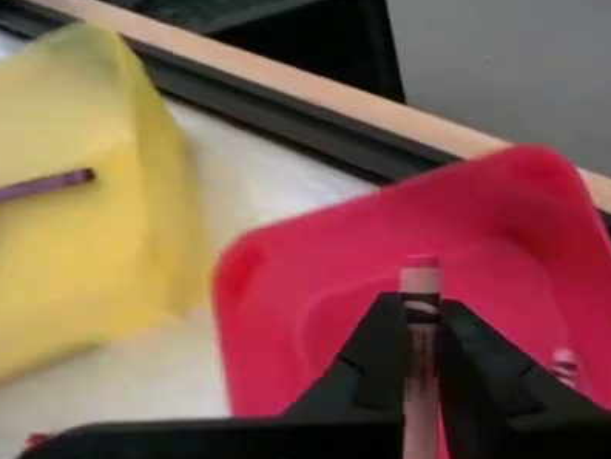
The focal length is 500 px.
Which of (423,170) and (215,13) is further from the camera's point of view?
(215,13)

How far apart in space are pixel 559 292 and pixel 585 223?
4.8 cm

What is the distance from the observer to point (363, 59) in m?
0.760

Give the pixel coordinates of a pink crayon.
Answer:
[415, 382]

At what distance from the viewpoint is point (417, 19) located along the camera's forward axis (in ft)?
4.331

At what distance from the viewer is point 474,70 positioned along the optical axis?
1218 mm

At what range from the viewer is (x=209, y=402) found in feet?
0.769

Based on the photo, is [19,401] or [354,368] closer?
[354,368]

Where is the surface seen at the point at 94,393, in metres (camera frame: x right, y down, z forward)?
(-0.100, 0.079, 0.256)

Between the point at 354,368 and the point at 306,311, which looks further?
the point at 306,311

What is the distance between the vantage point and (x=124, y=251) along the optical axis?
27.2 centimetres

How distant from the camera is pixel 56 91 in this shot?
0.873 ft

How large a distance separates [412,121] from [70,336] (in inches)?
7.29

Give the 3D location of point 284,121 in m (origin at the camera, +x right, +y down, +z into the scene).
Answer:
(-0.009, -0.053, 0.252)

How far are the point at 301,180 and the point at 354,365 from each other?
186mm

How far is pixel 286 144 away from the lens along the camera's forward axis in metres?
0.260

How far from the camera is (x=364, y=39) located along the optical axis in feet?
2.396

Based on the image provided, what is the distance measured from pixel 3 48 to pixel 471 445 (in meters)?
0.385
